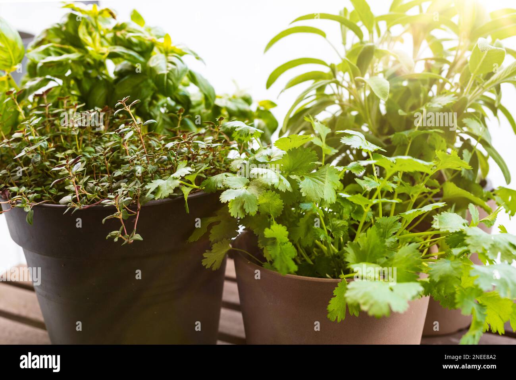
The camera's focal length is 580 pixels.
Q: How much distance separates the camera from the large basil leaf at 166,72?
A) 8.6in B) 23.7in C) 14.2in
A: B
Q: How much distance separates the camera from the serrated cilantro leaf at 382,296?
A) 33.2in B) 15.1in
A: B
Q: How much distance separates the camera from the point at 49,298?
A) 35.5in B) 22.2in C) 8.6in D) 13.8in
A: B
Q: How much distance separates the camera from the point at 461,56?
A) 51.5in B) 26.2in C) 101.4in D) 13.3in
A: B
